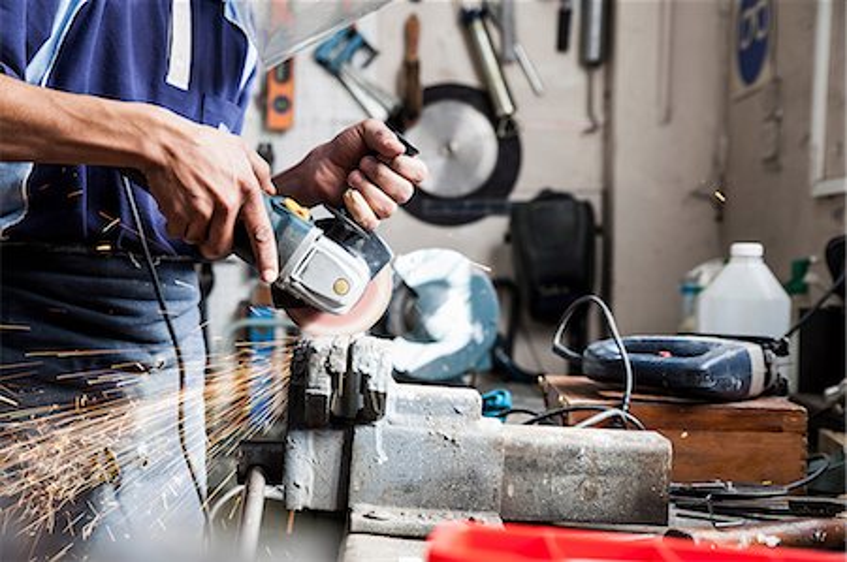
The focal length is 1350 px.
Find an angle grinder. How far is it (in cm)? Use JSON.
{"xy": [328, 267], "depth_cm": 126.4}
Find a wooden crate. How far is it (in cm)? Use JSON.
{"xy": [706, 431], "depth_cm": 133.6}
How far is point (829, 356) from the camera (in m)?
1.897
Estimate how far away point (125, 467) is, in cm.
137.1
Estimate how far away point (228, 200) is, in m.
1.162
